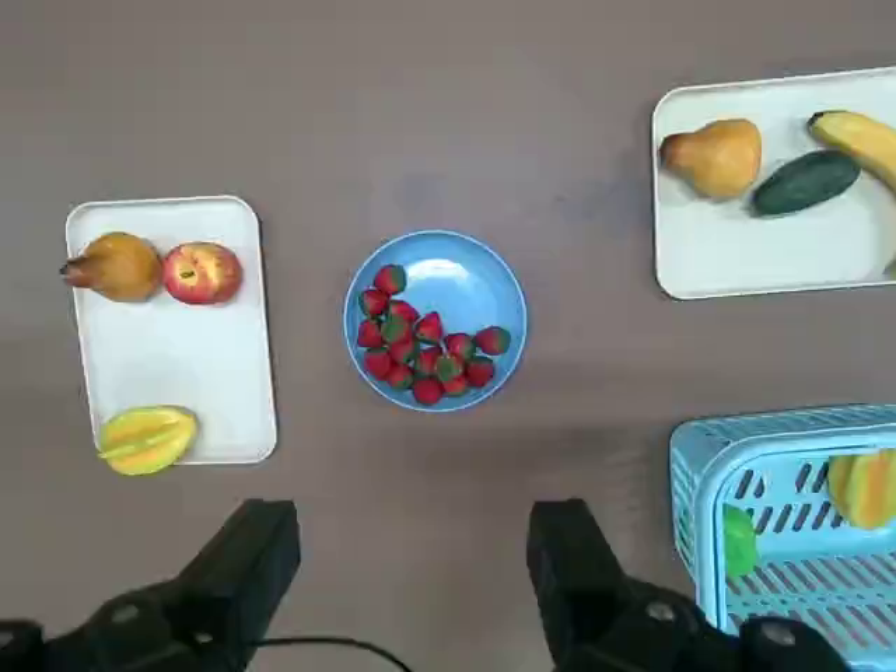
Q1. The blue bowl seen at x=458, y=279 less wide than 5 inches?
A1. no

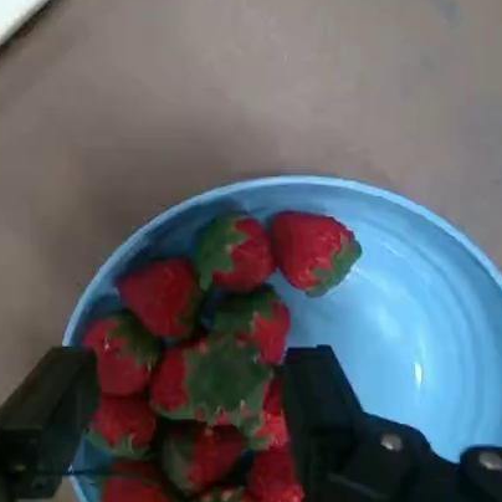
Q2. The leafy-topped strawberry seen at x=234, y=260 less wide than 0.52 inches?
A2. no

